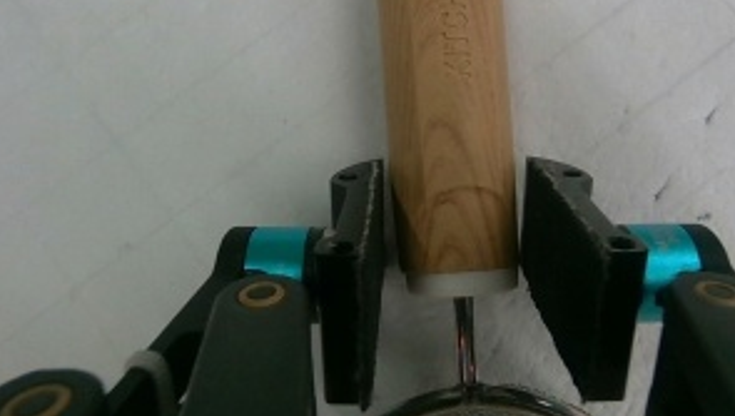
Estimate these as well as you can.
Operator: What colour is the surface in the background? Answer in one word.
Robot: White
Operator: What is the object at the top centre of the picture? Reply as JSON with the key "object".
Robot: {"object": "wooden handle"}
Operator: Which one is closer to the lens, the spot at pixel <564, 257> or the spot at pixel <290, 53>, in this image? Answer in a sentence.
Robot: The spot at pixel <564, 257> is in front.
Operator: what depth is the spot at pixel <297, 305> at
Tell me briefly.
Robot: Depth: 6.5 cm.
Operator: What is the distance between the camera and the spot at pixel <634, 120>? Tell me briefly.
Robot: Somewhere near 10.6 cm.
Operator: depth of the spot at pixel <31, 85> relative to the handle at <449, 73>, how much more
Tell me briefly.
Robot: By about 2.8 cm.
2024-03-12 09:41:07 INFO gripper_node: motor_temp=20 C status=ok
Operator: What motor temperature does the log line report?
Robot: The log line reports a motor temperature of 20 C.
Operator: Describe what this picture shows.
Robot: A black gripper with teal parts has its two jaws on either side of a wooden handle attached to a metal utensil, over a pale surface.
